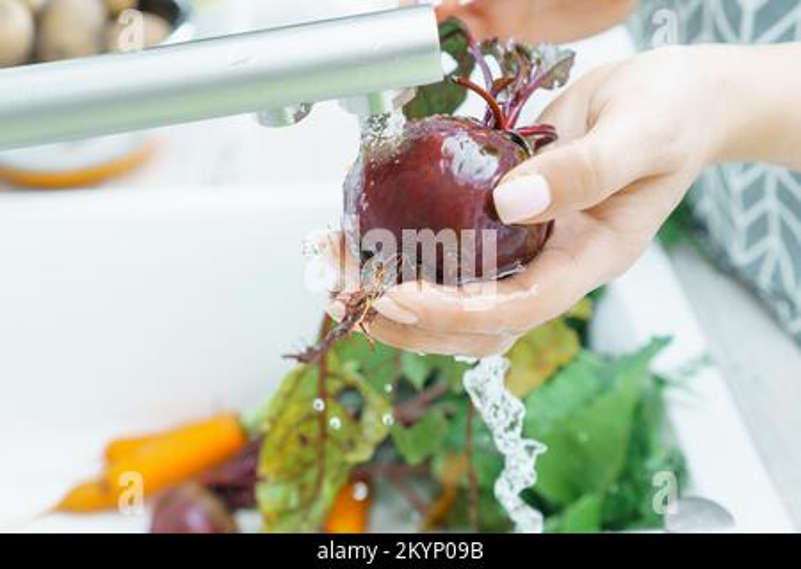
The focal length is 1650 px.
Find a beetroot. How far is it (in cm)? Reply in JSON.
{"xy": [454, 180], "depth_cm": 64.4}
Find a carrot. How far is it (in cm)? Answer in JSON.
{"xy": [159, 461], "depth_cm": 101.3}
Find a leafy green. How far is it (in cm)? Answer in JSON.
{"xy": [315, 445], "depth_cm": 91.3}
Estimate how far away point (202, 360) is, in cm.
103.8
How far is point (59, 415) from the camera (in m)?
1.036
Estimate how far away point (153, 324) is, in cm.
102.5
